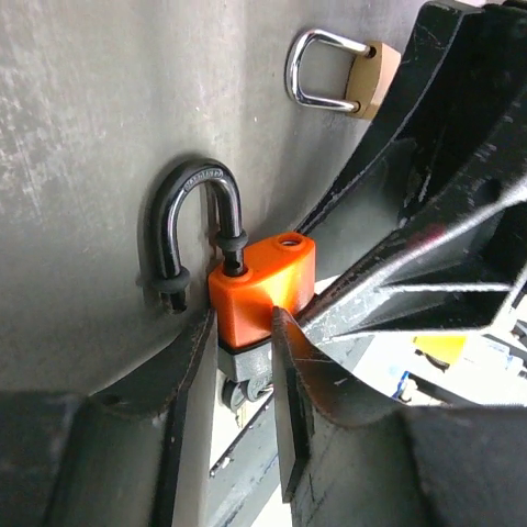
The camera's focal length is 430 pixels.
**Question:** If this photo were printed on thin paper, held up to a light and viewed from the back, on which side would the shackle be: left or right?
**Answer:** right

**Question:** Moving the shackle away from the photo's centre by pushing: which side is the pusher on, left or right?
**Answer:** right

